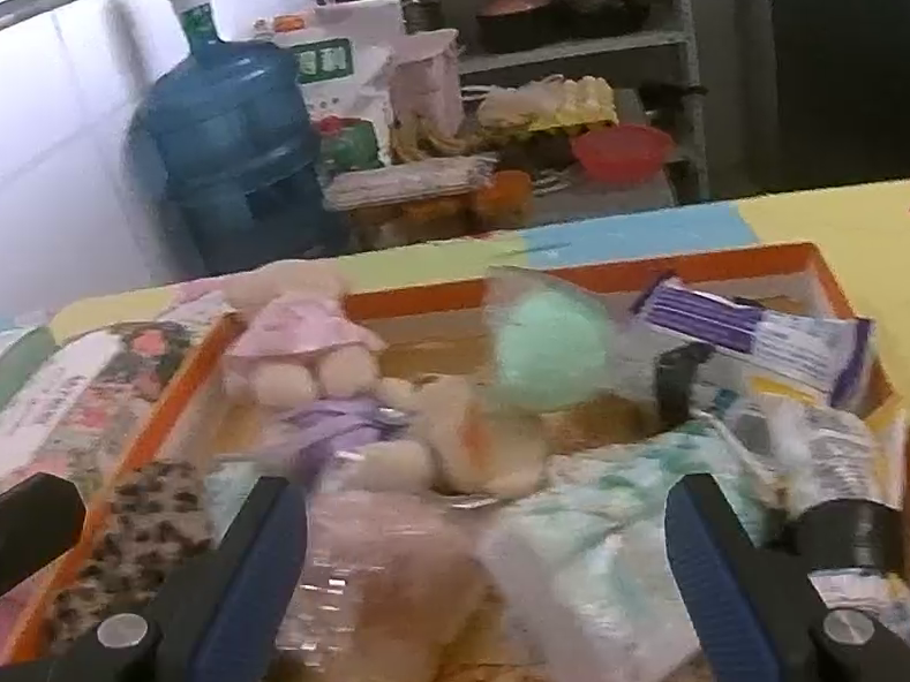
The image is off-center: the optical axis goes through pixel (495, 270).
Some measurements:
> Where in 3D space is the mint-green ball, relative to the camera? Use the camera axes x right, y down, z forward and give the answer in inches.
(0.8, 0.5, 9.0)
